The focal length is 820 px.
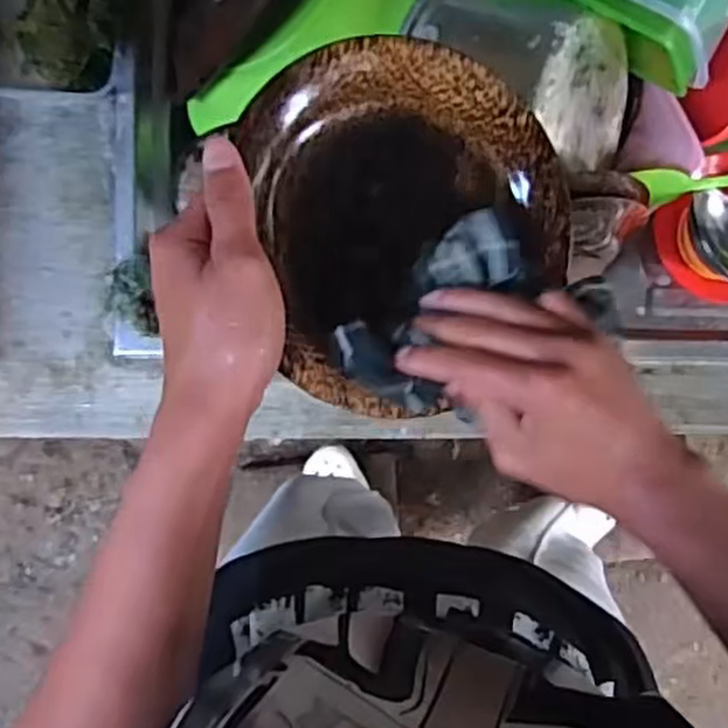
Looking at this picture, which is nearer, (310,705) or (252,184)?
(310,705)

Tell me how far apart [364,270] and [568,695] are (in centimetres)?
24.1

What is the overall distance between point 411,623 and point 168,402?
16.0 cm

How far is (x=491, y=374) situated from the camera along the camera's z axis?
1.335ft

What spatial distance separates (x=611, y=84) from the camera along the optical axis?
1.936ft

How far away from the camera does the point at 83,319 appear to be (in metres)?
0.670

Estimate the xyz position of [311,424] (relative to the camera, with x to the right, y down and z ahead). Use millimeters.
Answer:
(-40, 50, 672)

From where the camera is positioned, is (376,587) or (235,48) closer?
(376,587)

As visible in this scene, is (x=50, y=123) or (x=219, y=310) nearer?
(x=219, y=310)

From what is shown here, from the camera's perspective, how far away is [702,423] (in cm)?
67.8

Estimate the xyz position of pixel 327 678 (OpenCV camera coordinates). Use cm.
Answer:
(-1.5, 13.6, 35.1)

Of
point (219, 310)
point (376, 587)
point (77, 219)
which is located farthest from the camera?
point (77, 219)

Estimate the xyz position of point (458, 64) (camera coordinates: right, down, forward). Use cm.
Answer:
(5.2, -15.7, 43.7)

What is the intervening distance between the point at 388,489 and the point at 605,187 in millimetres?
952

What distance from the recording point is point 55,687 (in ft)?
1.223

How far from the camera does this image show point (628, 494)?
400 millimetres

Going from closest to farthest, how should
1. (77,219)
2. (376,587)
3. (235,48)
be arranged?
(376,587)
(235,48)
(77,219)

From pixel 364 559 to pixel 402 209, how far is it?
225mm

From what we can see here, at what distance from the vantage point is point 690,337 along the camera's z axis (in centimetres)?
67.1

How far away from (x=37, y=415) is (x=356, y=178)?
0.363m

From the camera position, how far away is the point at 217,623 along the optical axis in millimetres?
521

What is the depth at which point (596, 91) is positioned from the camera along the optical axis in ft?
1.873

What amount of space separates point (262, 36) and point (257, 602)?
0.380 m
